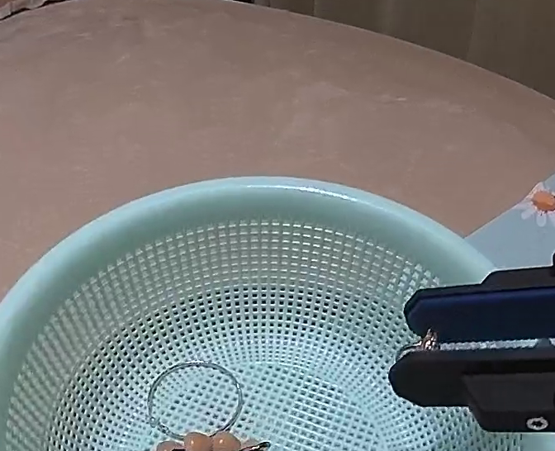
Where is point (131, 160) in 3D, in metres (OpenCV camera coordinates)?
(-0.115, -0.055, 0.399)

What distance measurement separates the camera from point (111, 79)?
0.56 m

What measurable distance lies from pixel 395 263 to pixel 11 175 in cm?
32.8

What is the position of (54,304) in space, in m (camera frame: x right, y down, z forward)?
(-0.091, 0.030, 0.193)

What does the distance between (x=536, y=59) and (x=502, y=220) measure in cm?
90.1

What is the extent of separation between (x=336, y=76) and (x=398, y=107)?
0.10 m

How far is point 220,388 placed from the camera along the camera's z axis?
0.23 metres

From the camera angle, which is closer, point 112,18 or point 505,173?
point 505,173

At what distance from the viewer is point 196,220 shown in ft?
0.75

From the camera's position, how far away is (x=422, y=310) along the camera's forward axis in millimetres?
133

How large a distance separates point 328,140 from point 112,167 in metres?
0.18

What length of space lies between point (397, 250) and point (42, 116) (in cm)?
41.9

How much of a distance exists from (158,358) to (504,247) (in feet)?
0.77

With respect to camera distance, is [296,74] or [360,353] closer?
[360,353]

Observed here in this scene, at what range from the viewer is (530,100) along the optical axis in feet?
1.99

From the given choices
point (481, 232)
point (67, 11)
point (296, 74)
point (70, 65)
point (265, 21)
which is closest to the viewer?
point (481, 232)

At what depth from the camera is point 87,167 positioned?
0.39 m

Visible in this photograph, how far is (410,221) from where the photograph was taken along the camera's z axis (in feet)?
0.70

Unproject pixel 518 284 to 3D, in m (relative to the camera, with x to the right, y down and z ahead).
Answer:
(0.063, 0.012, 0.122)

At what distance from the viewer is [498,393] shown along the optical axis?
10.2 centimetres

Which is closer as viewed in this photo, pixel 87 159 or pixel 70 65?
pixel 87 159

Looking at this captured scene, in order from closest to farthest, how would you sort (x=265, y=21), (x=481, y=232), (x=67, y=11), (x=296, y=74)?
(x=481, y=232) → (x=296, y=74) → (x=265, y=21) → (x=67, y=11)

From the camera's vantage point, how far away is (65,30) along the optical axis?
0.80 m
